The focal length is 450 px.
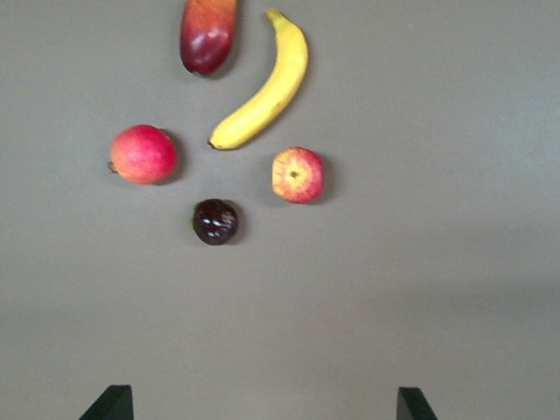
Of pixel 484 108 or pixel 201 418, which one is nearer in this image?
pixel 484 108

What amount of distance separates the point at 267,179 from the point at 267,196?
0.071 ft

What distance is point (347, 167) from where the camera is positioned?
0.595m

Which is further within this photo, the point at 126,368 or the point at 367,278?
the point at 126,368

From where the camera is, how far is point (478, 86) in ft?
1.870

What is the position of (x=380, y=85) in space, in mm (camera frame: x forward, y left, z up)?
(585, -129, 160)

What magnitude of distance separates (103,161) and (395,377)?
505 mm

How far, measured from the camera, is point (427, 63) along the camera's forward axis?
1.890 feet

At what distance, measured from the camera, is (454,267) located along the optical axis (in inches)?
23.03

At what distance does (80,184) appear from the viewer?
0.640 metres

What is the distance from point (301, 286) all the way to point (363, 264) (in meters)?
0.090

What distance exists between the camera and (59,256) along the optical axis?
65.1 cm

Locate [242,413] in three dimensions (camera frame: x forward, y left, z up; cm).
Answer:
(63.3, 5.5, -29.6)

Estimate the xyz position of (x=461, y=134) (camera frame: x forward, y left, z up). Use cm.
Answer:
(57.5, -23.3, 9.6)

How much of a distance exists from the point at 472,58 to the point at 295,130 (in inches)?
9.45

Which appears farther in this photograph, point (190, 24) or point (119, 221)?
point (119, 221)

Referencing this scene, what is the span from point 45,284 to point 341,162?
46.1 centimetres

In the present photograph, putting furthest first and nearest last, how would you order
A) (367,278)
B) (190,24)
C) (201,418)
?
(201,418)
(367,278)
(190,24)

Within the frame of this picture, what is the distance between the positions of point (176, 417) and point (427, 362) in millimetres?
372

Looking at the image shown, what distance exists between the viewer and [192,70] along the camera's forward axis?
57.8 cm

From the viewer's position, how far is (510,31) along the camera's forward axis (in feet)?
1.844

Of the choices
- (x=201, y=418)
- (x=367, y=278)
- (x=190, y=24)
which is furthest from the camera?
(x=201, y=418)

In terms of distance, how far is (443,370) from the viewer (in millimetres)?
594
